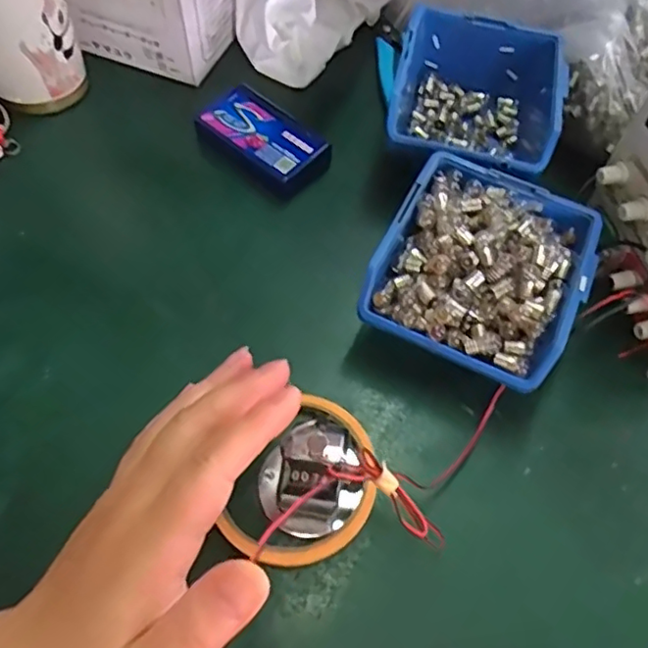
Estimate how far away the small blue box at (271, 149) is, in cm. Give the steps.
Endpoints: (212, 102), (316, 179)
True size ≈ 9.4 cm
Apparent size = √((316 − 212)² + (179 − 102)²) = 129 px
Focal length ≈ 600 px
Depth = focal length × true size ÷ apparent size = 600 × 9.4 ÷ 129 = 43.7 cm
